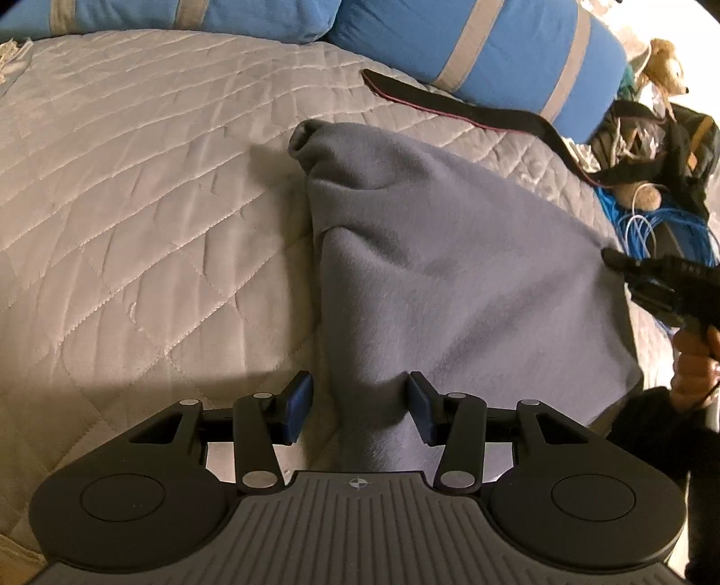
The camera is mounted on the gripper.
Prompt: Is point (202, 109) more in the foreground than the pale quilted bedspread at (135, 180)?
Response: nope

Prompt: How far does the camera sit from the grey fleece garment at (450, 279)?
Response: 18 centimeters

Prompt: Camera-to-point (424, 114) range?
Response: 39 centimeters

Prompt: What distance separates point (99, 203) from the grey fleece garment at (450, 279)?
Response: 22 centimeters

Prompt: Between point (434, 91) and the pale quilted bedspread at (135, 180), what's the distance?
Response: 44 centimeters

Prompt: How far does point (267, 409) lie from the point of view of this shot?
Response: 10 centimeters

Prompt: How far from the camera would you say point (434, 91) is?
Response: 44 centimeters

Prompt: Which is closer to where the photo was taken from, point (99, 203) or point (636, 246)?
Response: point (99, 203)

